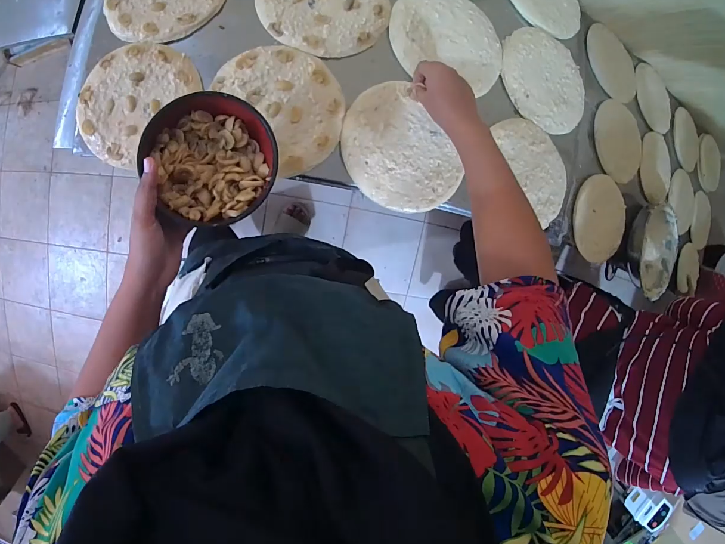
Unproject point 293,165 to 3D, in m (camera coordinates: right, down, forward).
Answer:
(-0.094, -0.151, 0.498)

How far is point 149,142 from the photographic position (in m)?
0.309

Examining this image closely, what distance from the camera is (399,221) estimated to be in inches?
53.39

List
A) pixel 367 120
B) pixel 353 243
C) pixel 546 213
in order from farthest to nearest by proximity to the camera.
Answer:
pixel 353 243
pixel 546 213
pixel 367 120

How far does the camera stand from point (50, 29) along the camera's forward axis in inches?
15.03

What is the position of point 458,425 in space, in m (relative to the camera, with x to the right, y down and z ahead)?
(0.059, 0.087, 0.196)

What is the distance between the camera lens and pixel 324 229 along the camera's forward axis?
131.0 cm

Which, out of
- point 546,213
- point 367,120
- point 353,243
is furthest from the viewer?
point 353,243

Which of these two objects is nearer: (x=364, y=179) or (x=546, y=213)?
(x=364, y=179)

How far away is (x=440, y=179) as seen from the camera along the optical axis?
0.551 meters

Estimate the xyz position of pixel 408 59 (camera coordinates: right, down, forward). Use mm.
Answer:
(84, -323, 493)

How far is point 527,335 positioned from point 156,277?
34.3 centimetres

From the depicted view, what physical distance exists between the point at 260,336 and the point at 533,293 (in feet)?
0.789

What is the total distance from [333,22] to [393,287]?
3.515 feet

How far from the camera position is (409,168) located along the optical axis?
53.6cm

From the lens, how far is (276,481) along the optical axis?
157 millimetres

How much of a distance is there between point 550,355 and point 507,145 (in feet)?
1.396

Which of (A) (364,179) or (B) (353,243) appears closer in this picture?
(A) (364,179)

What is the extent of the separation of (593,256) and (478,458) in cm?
77.5

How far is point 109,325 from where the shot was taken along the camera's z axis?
0.971 feet

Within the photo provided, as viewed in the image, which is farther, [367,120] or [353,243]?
[353,243]

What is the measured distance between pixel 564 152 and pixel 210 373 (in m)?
0.702

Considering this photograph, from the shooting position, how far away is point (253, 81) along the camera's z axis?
1.467ft
